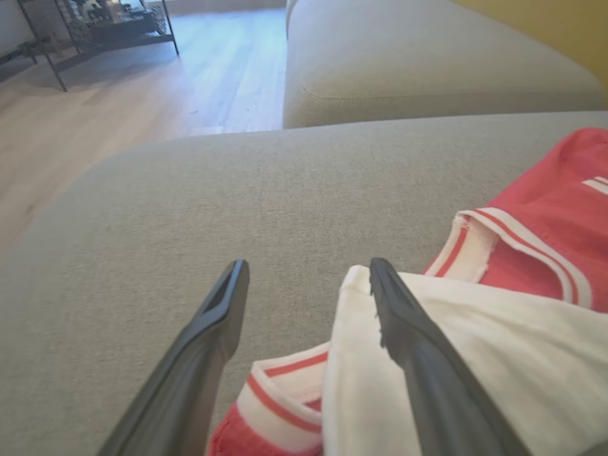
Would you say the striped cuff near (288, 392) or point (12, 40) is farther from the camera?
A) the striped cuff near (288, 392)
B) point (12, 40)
B) point (12, 40)
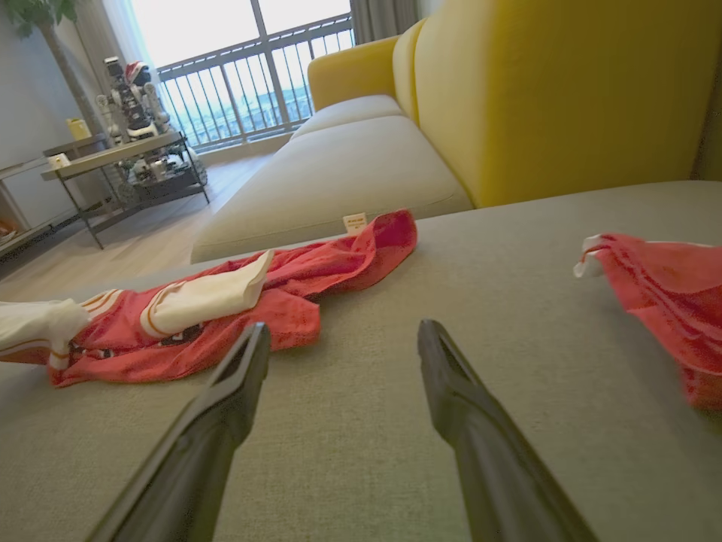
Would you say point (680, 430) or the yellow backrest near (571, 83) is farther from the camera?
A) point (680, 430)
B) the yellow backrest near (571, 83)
B) the yellow backrest near (571, 83)
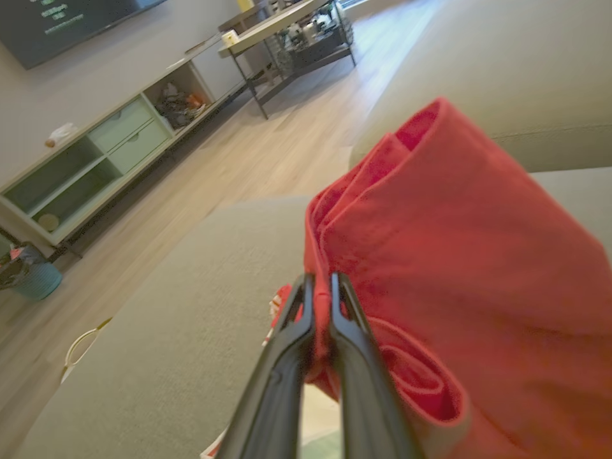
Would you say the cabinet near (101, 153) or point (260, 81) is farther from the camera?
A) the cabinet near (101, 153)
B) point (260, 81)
B) point (260, 81)
